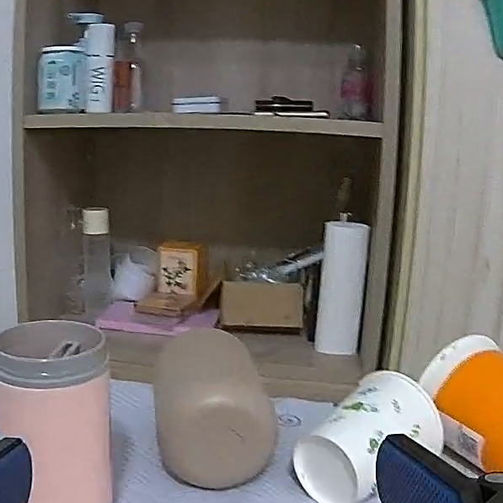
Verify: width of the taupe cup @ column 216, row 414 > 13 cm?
No

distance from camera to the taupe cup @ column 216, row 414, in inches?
About 14.2 in

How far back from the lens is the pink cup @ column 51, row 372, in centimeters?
About 28.3 cm

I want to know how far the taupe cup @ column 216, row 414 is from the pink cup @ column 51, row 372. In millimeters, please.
About 115 mm

